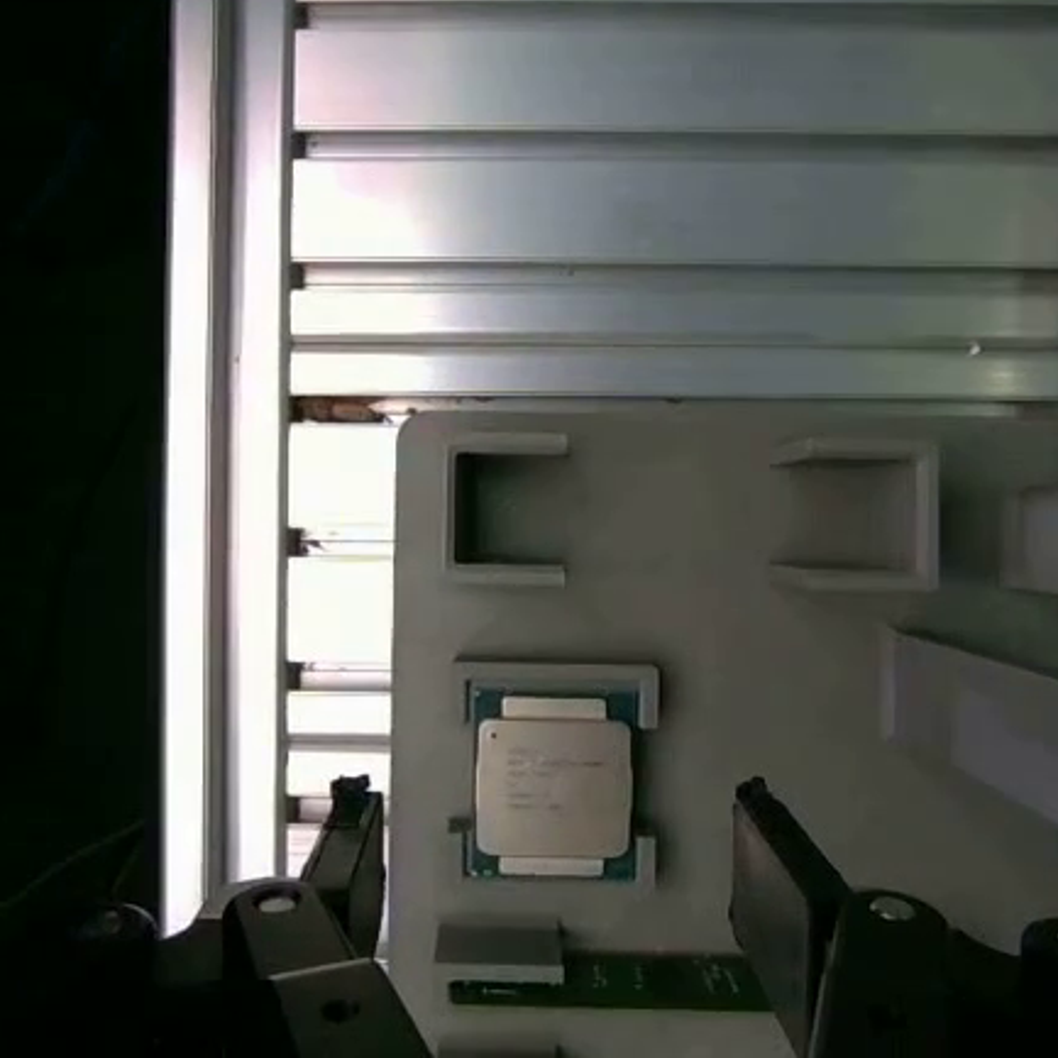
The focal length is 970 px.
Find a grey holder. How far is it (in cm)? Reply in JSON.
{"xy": [863, 533], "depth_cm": 27.7}
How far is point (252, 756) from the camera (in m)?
0.29
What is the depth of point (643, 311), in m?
0.29
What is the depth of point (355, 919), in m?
0.12
